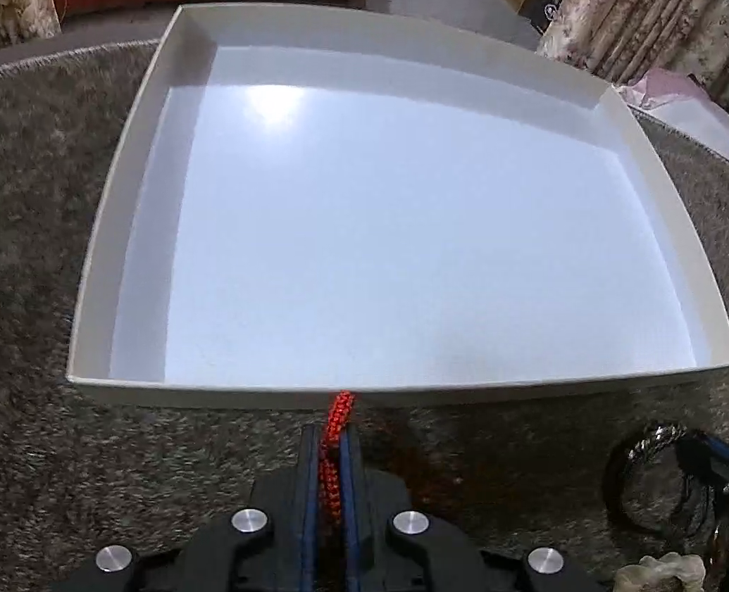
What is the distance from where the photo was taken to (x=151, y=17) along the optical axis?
149.0 centimetres

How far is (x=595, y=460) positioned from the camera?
0.514 ft

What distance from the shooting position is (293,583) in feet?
0.191

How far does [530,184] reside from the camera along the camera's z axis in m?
0.219

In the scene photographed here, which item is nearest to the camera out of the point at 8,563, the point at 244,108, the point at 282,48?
the point at 8,563

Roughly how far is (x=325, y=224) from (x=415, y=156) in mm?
65

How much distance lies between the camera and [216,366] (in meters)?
0.140

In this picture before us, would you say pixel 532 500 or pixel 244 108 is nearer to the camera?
pixel 532 500

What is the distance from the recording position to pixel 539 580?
0.056 m

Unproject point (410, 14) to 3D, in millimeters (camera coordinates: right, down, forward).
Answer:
(263, -1431, 1867)

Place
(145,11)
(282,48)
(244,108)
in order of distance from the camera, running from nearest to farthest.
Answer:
(244,108)
(282,48)
(145,11)

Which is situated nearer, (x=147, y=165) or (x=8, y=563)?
(x=8, y=563)

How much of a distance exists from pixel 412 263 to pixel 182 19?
0.606 ft

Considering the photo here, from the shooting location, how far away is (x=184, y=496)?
0.389ft

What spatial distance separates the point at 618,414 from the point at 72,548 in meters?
0.224

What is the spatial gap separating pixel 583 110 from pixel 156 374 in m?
0.314

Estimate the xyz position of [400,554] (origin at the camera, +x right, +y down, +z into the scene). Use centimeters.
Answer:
(0.7, 4.5, 6.6)

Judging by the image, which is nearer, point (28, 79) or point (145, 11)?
point (28, 79)

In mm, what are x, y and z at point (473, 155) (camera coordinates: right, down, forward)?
(58, -74, 217)

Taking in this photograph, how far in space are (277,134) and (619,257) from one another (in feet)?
0.627

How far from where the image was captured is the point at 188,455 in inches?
4.92

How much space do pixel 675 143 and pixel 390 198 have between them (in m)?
0.331

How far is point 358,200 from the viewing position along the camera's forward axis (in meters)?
0.185
